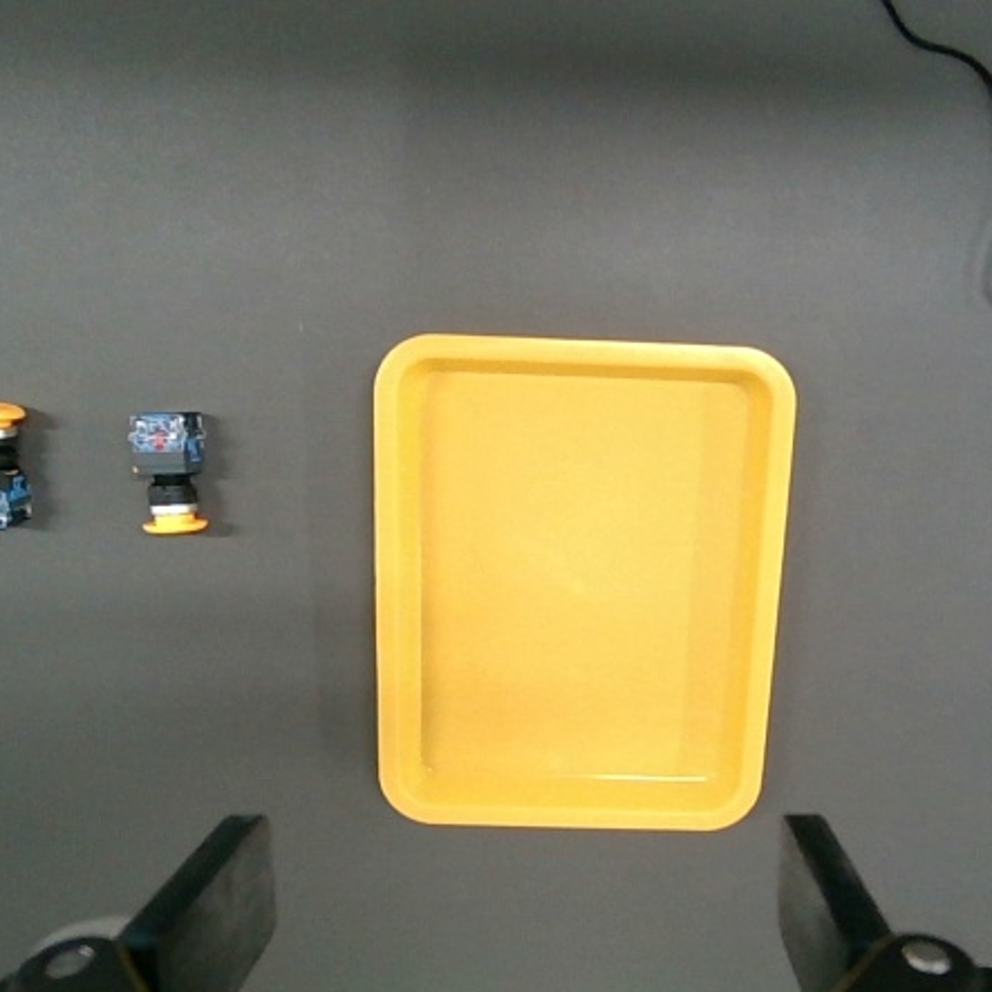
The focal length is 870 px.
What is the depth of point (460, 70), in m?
0.531
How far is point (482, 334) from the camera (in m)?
0.565
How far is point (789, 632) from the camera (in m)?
0.610
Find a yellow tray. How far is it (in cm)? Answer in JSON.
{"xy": [569, 581], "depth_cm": 59.8}
